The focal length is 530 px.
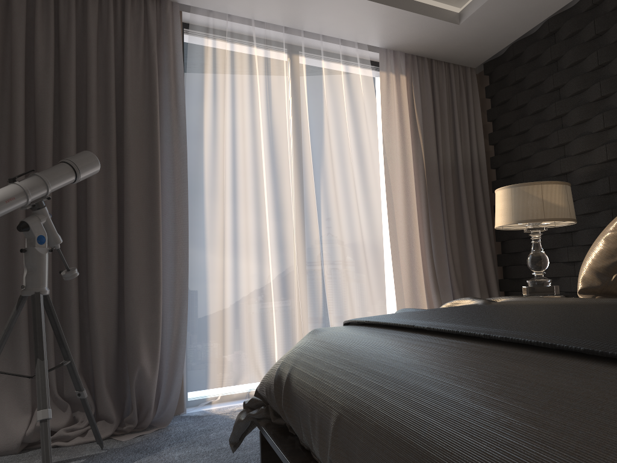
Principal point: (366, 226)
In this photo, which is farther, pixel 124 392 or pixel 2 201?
pixel 124 392

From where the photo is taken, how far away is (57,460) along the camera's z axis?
236 cm

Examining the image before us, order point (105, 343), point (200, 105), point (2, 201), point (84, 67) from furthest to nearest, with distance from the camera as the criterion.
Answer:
point (200, 105) > point (84, 67) > point (105, 343) > point (2, 201)

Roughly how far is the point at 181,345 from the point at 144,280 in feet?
1.42

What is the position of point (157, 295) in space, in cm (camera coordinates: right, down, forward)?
(-115, 38, 291)

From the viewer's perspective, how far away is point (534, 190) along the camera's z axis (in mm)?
2946

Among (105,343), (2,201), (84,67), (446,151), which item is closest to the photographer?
(2,201)

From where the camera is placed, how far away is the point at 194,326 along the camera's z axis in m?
3.17

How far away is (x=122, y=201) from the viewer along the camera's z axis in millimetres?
3034

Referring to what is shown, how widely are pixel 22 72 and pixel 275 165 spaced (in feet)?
4.82

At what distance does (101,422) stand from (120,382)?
0.72 feet

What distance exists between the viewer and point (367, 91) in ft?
13.2

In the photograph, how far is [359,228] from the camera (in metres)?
3.80

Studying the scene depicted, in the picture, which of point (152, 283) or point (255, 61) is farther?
point (255, 61)

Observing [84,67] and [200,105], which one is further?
[200,105]

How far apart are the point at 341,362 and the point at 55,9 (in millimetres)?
2825

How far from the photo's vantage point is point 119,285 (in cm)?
293

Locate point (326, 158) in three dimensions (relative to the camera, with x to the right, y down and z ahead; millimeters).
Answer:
(-284, -474, 3727)

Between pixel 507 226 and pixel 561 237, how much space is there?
55 centimetres

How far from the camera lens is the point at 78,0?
3.02 metres

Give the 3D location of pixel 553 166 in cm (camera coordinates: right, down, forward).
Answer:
(130, -41, 368)

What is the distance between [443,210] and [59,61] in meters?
2.72

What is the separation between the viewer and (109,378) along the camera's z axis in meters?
2.75
